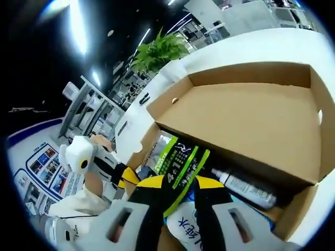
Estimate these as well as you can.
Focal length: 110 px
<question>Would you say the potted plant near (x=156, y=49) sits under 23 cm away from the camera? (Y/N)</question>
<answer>N</answer>
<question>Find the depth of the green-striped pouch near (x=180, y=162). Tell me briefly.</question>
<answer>Its depth is about 15.7 cm.</answer>
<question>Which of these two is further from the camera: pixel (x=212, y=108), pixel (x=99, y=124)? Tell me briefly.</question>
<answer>Pixel (x=99, y=124) is more distant.</answer>
